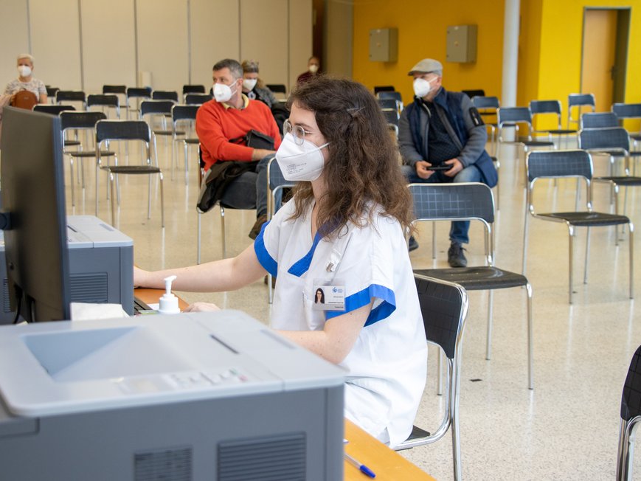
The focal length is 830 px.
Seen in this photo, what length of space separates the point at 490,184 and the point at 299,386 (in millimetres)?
4627

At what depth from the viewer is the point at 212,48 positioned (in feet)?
52.1

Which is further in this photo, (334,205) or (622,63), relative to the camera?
(622,63)

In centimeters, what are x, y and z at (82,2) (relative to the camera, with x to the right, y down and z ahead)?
(-423, -422, 1473)

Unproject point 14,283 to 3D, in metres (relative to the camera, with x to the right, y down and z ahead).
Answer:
(-0.49, 0.07, 1.34)

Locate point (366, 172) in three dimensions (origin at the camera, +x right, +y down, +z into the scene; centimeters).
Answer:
(10, -15, 179)

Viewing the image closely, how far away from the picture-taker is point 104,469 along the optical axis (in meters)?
0.79

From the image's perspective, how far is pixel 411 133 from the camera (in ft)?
17.5

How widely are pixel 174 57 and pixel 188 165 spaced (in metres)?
6.38

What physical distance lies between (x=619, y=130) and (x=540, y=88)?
21.7 feet

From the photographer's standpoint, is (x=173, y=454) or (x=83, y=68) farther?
(x=83, y=68)

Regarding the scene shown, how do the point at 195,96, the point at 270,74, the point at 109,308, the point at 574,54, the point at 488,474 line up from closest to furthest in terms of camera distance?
the point at 109,308 → the point at 488,474 → the point at 195,96 → the point at 574,54 → the point at 270,74

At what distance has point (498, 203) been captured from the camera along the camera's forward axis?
7.20m

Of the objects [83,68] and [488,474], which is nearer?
[488,474]

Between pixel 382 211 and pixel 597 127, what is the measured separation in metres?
6.83

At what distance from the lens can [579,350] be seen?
3.69m

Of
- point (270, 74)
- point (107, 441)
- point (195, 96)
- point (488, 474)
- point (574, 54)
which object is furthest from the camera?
point (270, 74)

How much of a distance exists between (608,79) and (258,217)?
1087 cm

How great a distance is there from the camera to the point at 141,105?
9.62 metres

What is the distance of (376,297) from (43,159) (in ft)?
2.62

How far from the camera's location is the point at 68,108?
8245 millimetres

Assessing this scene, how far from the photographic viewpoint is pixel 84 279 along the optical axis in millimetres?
1656

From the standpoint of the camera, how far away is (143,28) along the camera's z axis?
50.3ft
